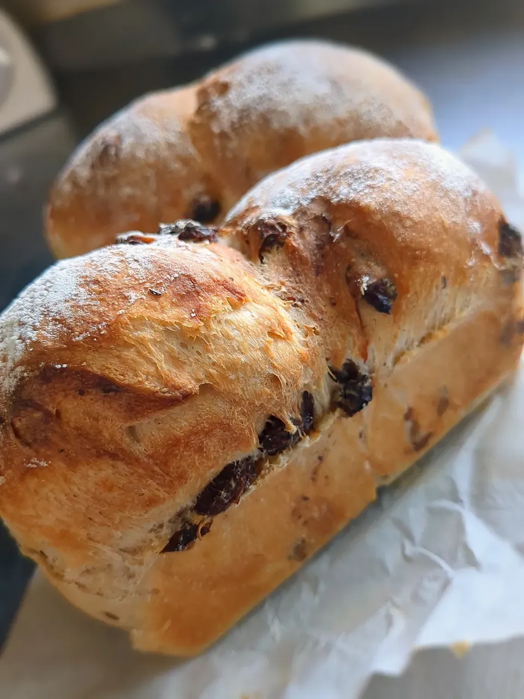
**Determine the distance from the raisin at (x=227, y=486) to the bread loaf at (x=224, y=138).**
Roughly 6.0 inches.

**Determine the additional camera distance of the surface at (x=140, y=206) over the surface at (x=513, y=577).**
Roughly 3.1 inches.

**Let me know the depth of the surface at (x=308, y=432).**
Roughly 11.1 inches.

**i need the depth for the bread loaf at (x=224, y=138)**
Roughly 14.4 inches.

